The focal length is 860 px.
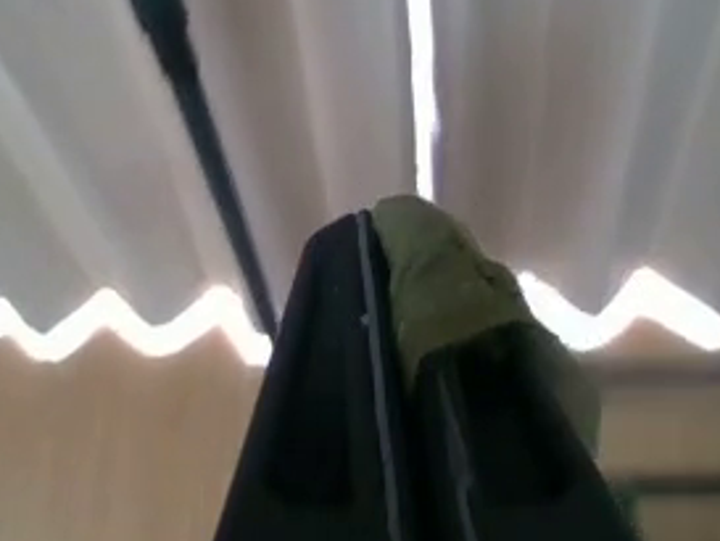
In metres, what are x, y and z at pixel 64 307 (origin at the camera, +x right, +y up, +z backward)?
(-0.465, -0.057, -1.335)

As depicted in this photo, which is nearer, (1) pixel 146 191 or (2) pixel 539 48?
(2) pixel 539 48

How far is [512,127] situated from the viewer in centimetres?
93.6

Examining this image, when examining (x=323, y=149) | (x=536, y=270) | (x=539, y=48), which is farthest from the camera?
(x=536, y=270)

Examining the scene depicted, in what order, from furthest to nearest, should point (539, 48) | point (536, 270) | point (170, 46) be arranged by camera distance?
point (536, 270)
point (539, 48)
point (170, 46)

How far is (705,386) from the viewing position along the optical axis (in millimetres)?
1213

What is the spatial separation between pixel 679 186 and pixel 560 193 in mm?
138

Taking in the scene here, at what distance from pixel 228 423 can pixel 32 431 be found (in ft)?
1.01

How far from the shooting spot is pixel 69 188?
99.7cm

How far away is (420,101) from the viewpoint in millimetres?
872

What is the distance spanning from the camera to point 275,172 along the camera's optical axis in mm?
1011

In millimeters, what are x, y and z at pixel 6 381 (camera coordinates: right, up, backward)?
(-563, -175, -1344)

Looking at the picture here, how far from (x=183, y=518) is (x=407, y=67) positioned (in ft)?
2.40

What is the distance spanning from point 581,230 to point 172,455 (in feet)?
2.16

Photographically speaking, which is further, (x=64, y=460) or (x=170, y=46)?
(x=64, y=460)

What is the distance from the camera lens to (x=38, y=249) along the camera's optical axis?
1.20 metres

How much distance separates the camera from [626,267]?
1.17m

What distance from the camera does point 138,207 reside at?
3.502 feet

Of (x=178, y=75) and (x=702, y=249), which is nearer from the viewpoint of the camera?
(x=178, y=75)

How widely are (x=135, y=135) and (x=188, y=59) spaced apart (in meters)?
0.41

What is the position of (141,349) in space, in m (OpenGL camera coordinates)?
(-0.346, -0.123, -1.344)

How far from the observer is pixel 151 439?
1275 millimetres

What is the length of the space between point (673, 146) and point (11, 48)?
68.6 cm
